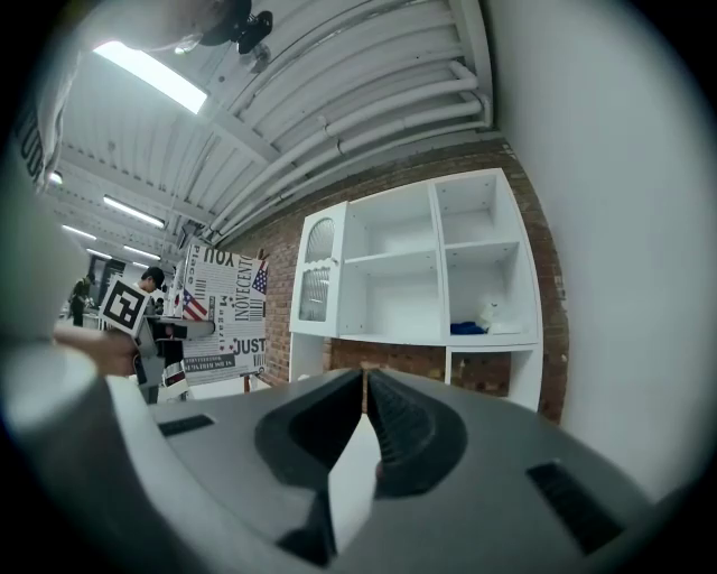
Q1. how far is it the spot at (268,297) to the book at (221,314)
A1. Roughly 139.4 cm.

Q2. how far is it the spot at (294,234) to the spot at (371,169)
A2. Roughly 92.8 cm.

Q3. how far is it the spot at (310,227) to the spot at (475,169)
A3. Roughly 110.4 cm.

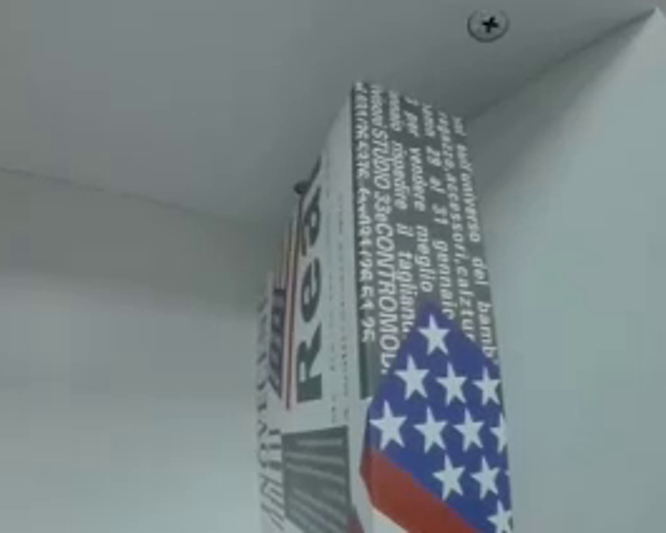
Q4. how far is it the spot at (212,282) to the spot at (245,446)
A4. Roughly 9.5 cm.

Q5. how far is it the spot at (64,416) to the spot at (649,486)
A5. Roughly 23.6 cm.

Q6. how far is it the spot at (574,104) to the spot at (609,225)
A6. Roughly 5.6 cm.

